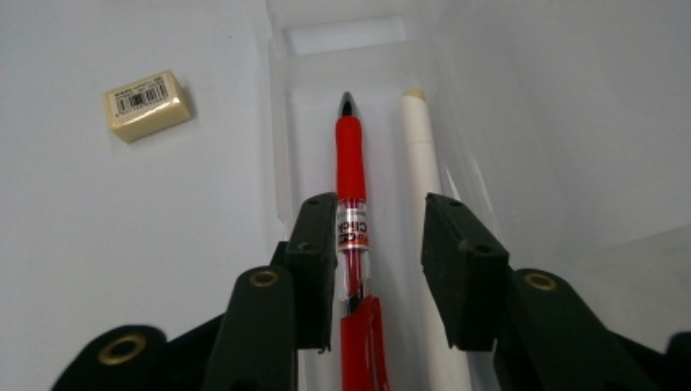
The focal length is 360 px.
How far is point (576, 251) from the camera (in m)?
0.14
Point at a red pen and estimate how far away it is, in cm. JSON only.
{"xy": [351, 153], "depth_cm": 14.5}
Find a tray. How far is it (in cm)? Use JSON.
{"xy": [343, 38], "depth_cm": 18.6}
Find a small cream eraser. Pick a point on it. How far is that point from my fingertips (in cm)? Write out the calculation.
Where the fingertips would meet: at (373, 216), depth ≈ 11.2 cm
Small cream eraser: at (149, 101), depth ≈ 15.8 cm
Ahead = object depth − fingertip depth = 15.8 − 11.2 = 4.6 cm
Right of the fingertips ≈ -9.7 cm
Down from the fingertips ≈ -4.9 cm
Straight-line distance = √(ahead² + right² + down²) = √(4.6² + (-9.7)² + (-4.9)²) = 11.8 cm
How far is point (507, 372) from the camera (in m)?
0.07
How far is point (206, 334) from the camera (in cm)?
6.5
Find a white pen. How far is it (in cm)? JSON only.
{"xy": [419, 153], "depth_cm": 14.7}
